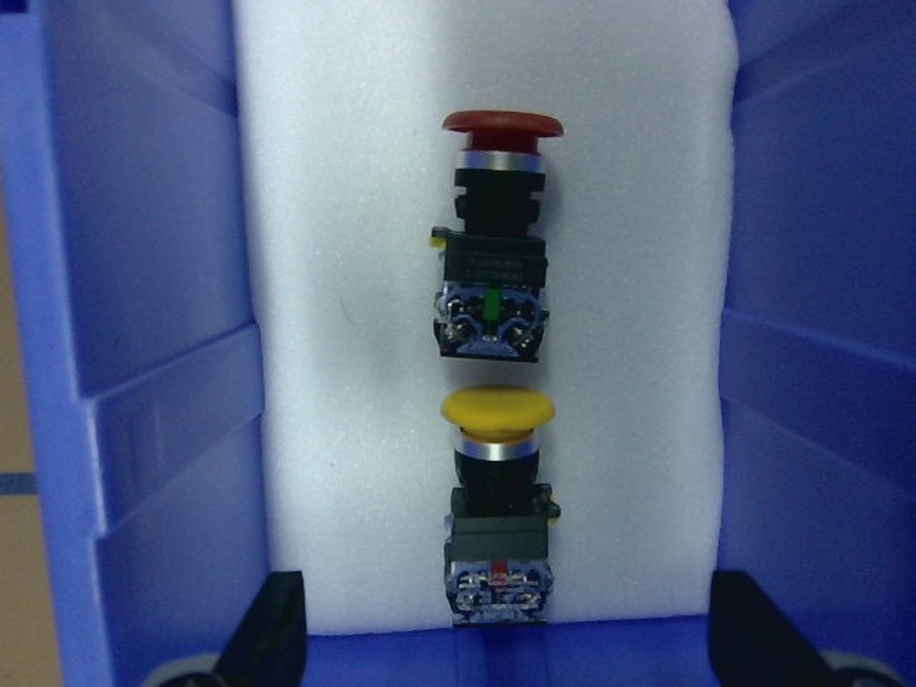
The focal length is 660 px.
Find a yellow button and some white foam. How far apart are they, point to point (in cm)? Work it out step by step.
Yellow button: pixel (494, 414), depth ~ 21.8 cm
White foam: pixel (351, 85), depth ~ 22.8 cm
Gap across the image ~ 12.2 cm
Depth gap = 22.8 - 21.8 = 1.0 cm
Total distance = sqrt(gap across the image**2 + depth gap**2) = sqrt(12.2**2 + 1.0**2) = 12.2 cm
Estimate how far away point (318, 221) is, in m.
0.235
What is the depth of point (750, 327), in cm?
21.8
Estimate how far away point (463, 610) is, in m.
0.228
